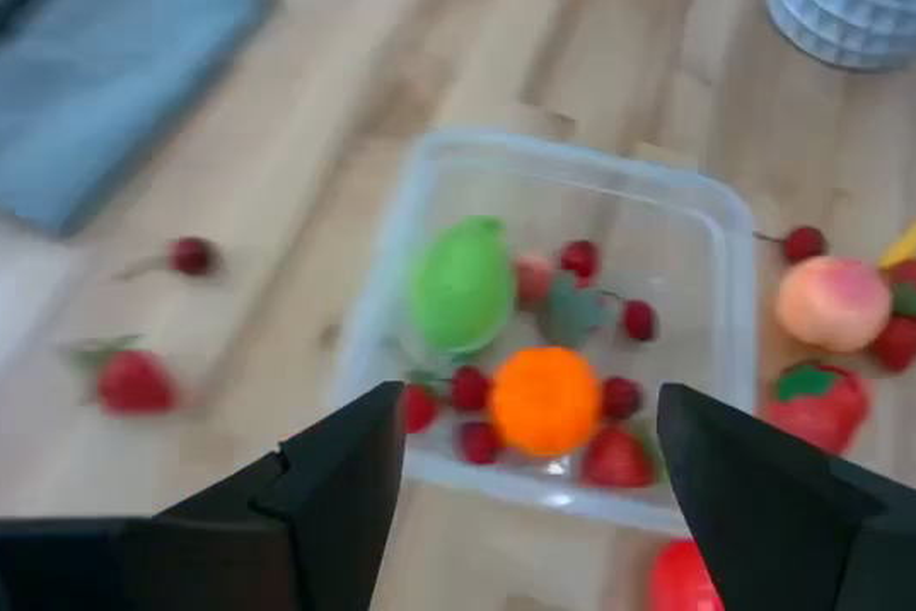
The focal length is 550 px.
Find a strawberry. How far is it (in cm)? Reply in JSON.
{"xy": [618, 465], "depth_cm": 25.3}
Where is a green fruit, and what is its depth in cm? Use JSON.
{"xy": [463, 294], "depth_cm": 26.2}
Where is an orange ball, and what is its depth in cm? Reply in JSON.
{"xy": [544, 391], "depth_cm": 25.3}
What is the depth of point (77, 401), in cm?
27.5
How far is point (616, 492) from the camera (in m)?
0.28
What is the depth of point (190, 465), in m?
0.27
